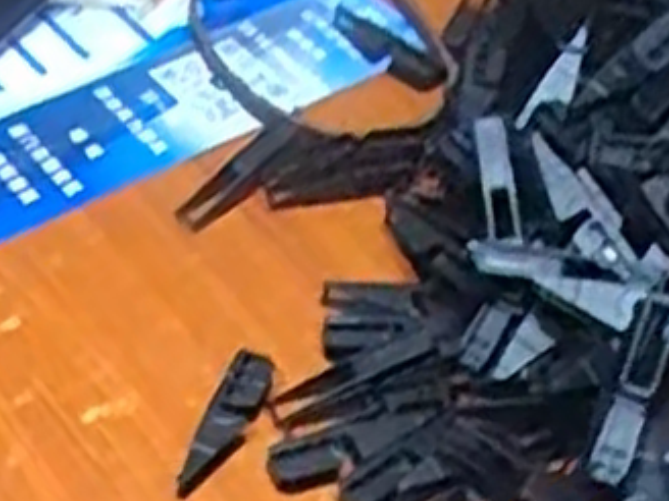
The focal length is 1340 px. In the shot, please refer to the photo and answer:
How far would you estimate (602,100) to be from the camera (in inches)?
21.83

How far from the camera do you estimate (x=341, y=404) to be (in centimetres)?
49.2

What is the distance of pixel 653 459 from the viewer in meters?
0.46

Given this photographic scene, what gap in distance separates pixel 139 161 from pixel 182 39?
3.78 inches

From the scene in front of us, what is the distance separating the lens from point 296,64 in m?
0.65

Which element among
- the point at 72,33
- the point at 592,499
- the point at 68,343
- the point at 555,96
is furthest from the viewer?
the point at 72,33

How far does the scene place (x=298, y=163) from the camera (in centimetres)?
59.0

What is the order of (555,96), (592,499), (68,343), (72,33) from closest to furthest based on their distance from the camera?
(592,499) < (68,343) < (555,96) < (72,33)

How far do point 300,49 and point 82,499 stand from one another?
0.28 meters

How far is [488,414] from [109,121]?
0.24 meters

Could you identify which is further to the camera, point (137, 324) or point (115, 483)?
point (137, 324)

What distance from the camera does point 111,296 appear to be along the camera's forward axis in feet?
1.75

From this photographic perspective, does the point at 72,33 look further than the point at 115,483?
Yes

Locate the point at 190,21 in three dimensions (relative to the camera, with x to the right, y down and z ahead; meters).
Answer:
(-0.072, -0.115, 0.670)

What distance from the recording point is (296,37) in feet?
2.19

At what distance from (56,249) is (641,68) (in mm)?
249

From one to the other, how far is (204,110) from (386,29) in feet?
0.39

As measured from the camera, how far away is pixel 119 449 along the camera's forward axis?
1.577ft

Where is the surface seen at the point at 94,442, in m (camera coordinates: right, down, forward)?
(-0.087, 0.070, 0.482)

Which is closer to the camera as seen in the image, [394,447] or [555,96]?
[394,447]

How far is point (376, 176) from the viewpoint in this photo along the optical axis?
0.60m

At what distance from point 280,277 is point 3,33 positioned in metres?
0.20

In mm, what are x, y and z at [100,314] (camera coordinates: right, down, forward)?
(-92, 25, 526)
